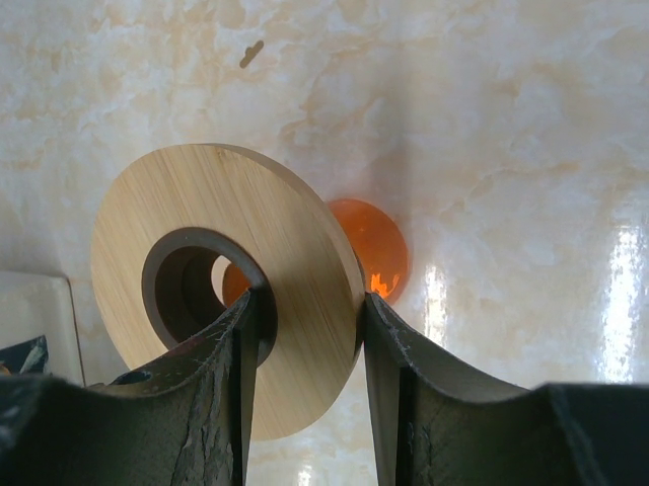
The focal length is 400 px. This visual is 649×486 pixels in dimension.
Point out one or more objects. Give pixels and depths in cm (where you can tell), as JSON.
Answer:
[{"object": "orange dripper", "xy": [380, 253], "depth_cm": 25.3}, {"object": "worktop", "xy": [487, 122], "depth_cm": 24.3}, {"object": "wooden ring", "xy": [274, 223]}]

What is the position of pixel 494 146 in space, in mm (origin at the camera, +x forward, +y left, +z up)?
(244, -105, 62)

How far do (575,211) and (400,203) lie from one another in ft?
0.343

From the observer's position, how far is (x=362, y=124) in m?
0.273

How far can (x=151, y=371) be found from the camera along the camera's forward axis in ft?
0.250

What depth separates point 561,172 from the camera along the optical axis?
232 millimetres

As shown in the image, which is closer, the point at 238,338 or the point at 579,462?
the point at 579,462

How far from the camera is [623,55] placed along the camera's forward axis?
0.699 feet

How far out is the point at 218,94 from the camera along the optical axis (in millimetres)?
313

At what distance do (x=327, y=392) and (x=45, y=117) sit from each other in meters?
0.420

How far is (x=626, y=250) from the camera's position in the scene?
226 mm

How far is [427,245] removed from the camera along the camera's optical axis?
0.883 feet

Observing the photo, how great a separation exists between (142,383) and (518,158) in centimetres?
24.0

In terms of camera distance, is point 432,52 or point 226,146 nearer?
point 226,146

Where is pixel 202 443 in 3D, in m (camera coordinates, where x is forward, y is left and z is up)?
(0.061, 0.019, -0.031)

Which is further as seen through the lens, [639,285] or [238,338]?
[639,285]

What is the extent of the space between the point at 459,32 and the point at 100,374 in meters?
0.456

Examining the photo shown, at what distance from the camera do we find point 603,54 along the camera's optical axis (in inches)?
8.50
